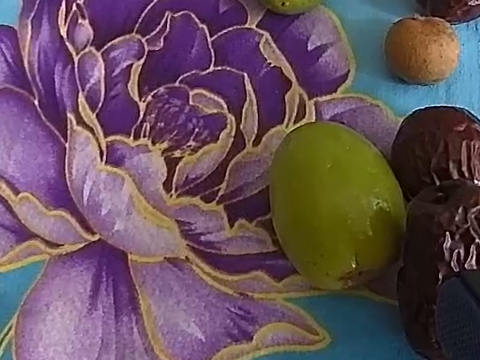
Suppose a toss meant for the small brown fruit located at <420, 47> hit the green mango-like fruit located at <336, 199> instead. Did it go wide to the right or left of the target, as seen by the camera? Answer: Left.
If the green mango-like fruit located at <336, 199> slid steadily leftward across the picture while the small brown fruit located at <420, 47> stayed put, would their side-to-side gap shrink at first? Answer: No.
